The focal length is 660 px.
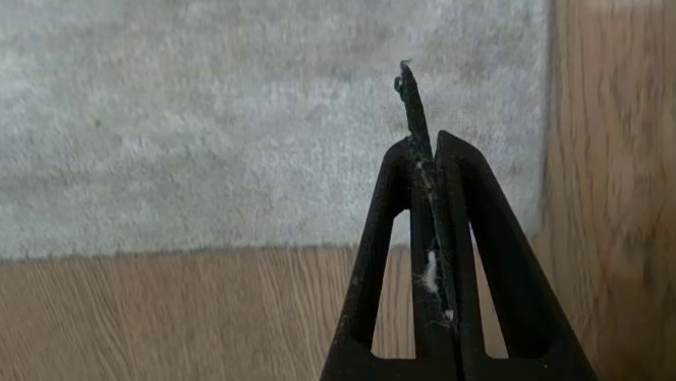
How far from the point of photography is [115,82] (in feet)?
1.617

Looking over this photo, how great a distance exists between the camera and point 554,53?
0.470m

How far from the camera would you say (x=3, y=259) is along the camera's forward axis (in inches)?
21.93

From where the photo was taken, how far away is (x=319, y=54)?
47.1 cm

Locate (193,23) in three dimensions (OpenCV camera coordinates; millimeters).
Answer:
(-102, -119, 473)

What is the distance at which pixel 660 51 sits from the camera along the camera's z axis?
462 millimetres

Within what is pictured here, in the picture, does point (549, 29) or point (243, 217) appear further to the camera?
point (243, 217)

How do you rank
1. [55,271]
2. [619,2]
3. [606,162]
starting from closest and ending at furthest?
1. [619,2]
2. [606,162]
3. [55,271]

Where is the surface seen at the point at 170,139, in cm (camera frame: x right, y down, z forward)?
(-12.6, -3.9, 50.4)

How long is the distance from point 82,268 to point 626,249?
446 mm

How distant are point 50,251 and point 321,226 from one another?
0.225m

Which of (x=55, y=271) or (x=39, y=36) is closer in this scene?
(x=39, y=36)

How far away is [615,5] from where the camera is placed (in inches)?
17.91

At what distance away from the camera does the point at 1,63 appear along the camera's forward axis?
0.496 m

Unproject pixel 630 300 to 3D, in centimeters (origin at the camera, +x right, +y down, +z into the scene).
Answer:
(24.2, 9.1, 53.1)

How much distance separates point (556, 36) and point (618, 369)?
293 millimetres

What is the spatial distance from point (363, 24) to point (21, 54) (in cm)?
25.2

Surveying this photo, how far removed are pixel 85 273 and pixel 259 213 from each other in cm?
16.4

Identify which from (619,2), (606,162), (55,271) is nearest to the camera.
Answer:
(619,2)

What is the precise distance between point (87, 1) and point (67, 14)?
0.018m

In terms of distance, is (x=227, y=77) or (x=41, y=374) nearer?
(x=227, y=77)

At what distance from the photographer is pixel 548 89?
1.551 feet

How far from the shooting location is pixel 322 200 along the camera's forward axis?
1.655 feet
